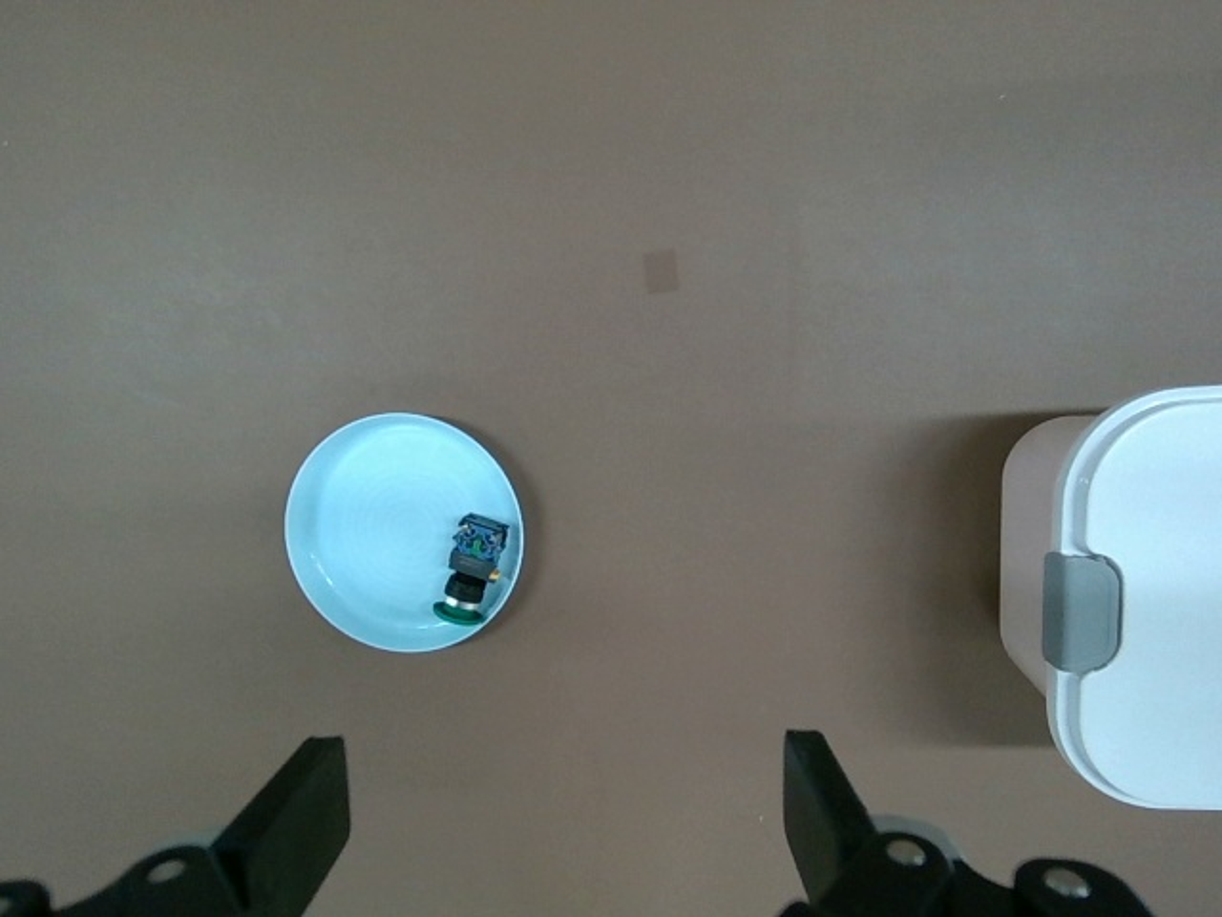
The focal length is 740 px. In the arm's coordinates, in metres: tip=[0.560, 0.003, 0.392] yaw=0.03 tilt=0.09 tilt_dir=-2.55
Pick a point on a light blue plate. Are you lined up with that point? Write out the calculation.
Light blue plate: at (379, 497)
Going straight down, the gripper lands at: (642, 478)
Gap right in the picture ≈ -0.204 m
Gap up in the picture ≈ -0.012 m
Picture right, in the arm's axes = (cos(yaw), sin(yaw)) = (cos(0.03), sin(0.03)) = (1.000, 0.030)
Picture up, in the arm's axes = (-sin(yaw), cos(yaw)) = (-0.030, 1.000)
Move = gap right × picture right + gap up × picture up = -0.204 × (1.000, 0.030) + (-0.012) × (-0.030, 1.000) = (-0.204, -0.018) m
Target = tip + move = (0.560, 0.003) + (-0.204, -0.018) = (0.356, -0.015) m
Length of the move = √((-0.204)² + (-0.018)²) = 0.205 m
Lined up (within 0.02 m)? 0.205 ≥ 0.02, so no
